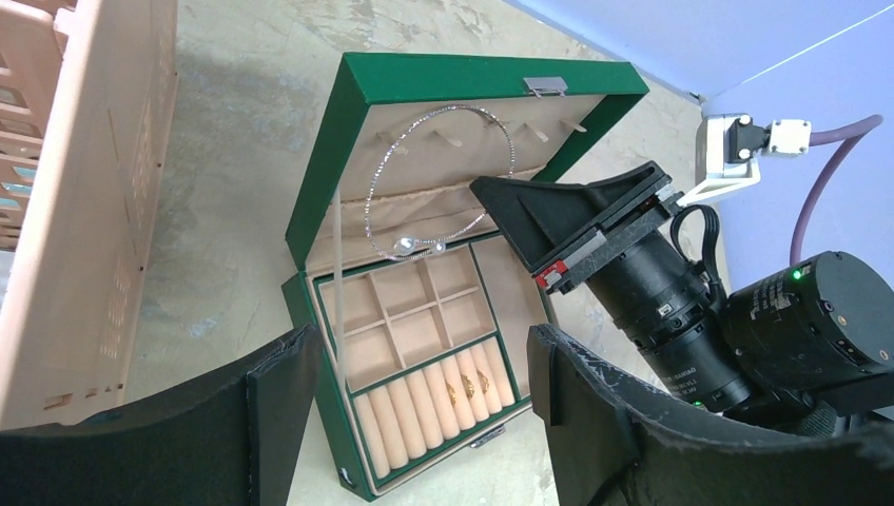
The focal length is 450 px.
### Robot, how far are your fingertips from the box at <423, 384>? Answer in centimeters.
22.6 cm

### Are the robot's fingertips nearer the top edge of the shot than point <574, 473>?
Yes

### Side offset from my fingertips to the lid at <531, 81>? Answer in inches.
Right by 2.0 in

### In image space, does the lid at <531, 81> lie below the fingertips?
No

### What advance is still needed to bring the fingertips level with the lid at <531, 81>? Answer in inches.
6.2 in

